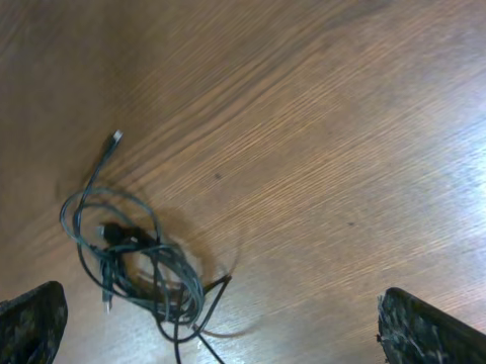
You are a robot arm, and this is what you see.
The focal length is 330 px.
What distance separates the point at column 122, row 75 from the point at column 272, row 236 in mm? Reply in plain English. -> The point at column 272, row 236 lies at a distance from the point at column 122, row 75 of about 192 mm.
What distance separates the point at column 228, row 118 from the point at column 363, row 128 in mm? Reply in plain English. -> The point at column 363, row 128 lies at a distance from the point at column 228, row 118 of about 105 mm.
What distance separates the point at column 439, row 326 from the point at column 357, row 202 in mm? Reply in plain English. -> The point at column 357, row 202 lies at a distance from the point at column 439, row 326 of about 207 mm.
Please tell me the depth of the point at column 228, row 118 as seen from the camera. Report lengths in mm. Reply in plain English. -> The image puts the point at column 228, row 118 at a depth of 270 mm.
What's the depth to the point at column 272, row 236 in mm? Reply in plain English. -> The point at column 272, row 236 lies at roughly 297 mm from the camera.
Distance of the point at column 122, row 75 from the lens in mm? Reply in plain English. -> By my estimate, the point at column 122, row 75 is 276 mm from the camera.
what is distance of the point at column 319, row 243 to the camera
Report lengths in mm. Reply in plain English. -> The depth of the point at column 319, row 243 is 290 mm.
Give the depth of the point at column 357, row 202 relative to the camera. Report lengths in mm. Reply in plain English. -> The camera is separated from the point at column 357, row 202 by 272 mm.
